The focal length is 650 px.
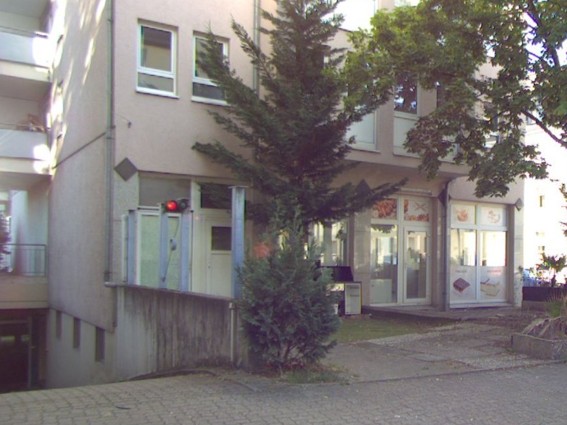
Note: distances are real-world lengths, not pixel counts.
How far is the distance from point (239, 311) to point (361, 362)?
1.73 m

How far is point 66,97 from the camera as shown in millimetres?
19426

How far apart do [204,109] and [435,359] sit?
8617mm

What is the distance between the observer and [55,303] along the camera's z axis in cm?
2062

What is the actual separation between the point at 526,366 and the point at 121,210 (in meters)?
9.14

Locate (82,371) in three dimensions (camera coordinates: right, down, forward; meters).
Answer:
(-4.81, 3.77, 17.01)

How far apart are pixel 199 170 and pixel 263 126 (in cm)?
284

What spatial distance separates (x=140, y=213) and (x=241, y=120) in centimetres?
337

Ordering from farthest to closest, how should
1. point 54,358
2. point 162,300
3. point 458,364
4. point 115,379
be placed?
1. point 54,358
2. point 115,379
3. point 162,300
4. point 458,364

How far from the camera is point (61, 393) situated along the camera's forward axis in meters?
17.4

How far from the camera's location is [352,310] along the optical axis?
1585 centimetres

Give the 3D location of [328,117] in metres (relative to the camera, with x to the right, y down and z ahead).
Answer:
(1.08, -2.13, 15.55)

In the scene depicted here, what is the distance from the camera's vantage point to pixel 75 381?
703 inches

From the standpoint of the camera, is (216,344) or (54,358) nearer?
(216,344)

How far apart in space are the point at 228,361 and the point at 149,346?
373 centimetres

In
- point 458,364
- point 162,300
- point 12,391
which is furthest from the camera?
point 12,391

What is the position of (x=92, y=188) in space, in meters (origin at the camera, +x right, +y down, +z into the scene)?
(-4.30, -0.50, 16.31)

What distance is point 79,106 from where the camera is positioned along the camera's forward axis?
17.7m

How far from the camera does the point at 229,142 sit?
1540 cm

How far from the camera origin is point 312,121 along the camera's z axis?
1268 cm

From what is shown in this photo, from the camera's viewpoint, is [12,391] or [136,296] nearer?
[136,296]

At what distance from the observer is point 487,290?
19032 mm

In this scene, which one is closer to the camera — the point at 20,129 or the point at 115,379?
the point at 115,379
